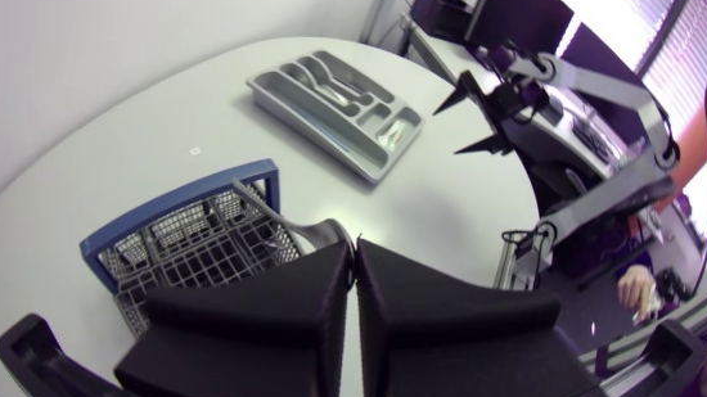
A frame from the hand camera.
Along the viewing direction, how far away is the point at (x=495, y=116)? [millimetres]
437 millimetres
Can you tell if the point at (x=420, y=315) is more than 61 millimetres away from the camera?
no
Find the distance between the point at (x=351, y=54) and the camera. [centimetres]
87.8 centimetres
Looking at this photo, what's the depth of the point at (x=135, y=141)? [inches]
17.9 inches
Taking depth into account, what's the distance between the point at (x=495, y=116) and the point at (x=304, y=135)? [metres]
0.380 metres
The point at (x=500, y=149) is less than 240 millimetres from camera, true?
no
